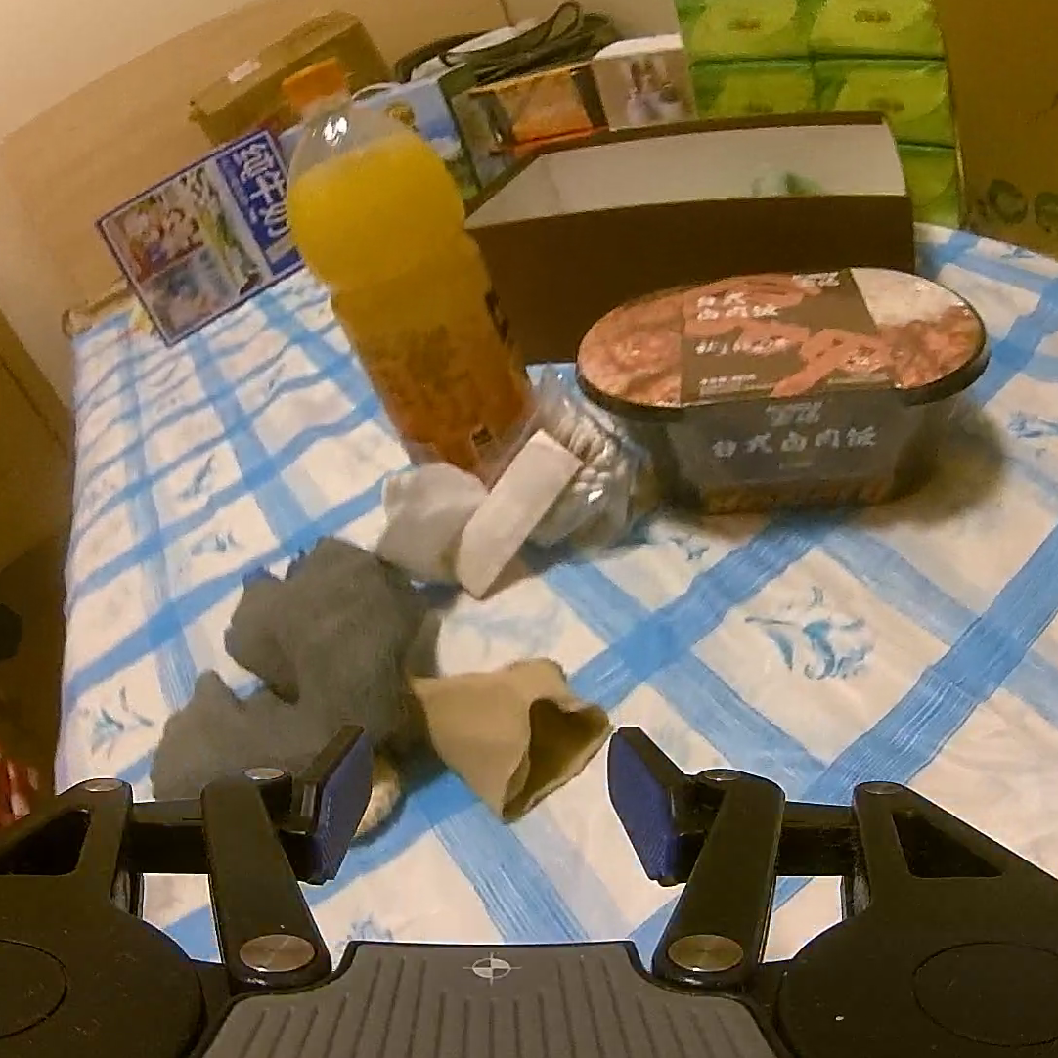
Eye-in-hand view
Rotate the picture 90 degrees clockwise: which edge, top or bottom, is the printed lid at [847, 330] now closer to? bottom
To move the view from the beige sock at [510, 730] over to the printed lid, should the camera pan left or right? right
